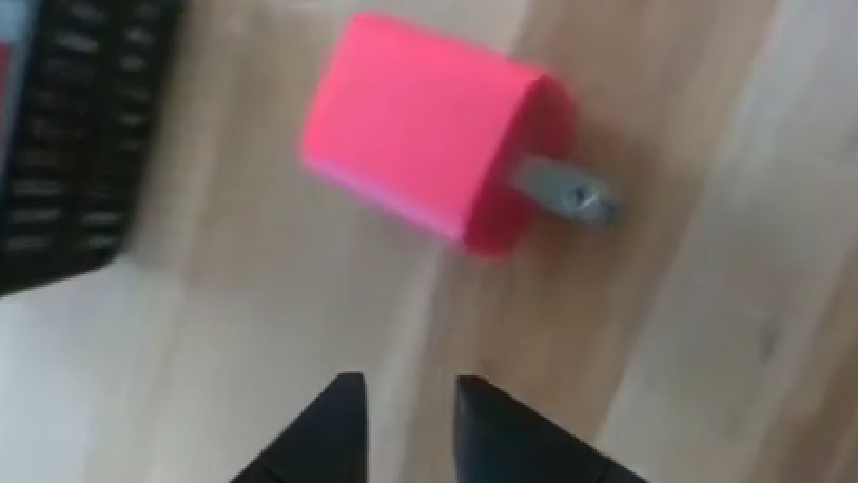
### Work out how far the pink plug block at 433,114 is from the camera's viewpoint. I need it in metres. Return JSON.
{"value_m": 0.118}

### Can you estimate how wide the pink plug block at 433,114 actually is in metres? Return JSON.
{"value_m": 0.040}

